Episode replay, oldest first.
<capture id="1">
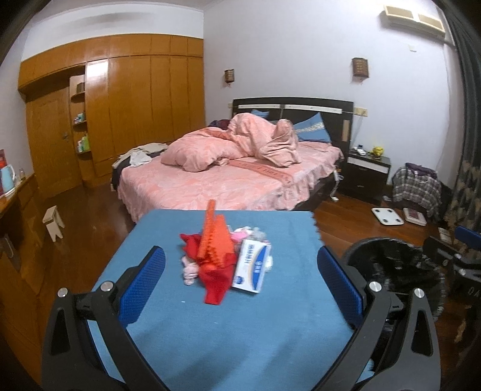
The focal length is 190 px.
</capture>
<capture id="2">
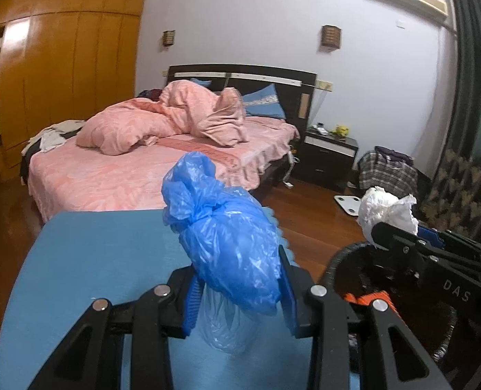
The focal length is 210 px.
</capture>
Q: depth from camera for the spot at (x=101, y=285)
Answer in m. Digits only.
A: 0.28
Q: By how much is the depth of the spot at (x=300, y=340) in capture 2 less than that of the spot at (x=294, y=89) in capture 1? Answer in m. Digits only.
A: 1.88
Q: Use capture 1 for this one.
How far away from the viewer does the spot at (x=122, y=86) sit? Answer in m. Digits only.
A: 2.11
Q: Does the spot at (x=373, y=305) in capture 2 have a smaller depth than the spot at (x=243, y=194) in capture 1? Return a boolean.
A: true
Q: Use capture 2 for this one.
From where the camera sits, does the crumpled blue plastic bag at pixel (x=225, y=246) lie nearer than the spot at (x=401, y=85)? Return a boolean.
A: true
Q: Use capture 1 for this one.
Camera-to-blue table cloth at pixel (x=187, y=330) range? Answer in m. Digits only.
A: 0.26
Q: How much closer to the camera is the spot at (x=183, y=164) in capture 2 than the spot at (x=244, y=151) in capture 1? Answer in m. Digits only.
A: 1.32
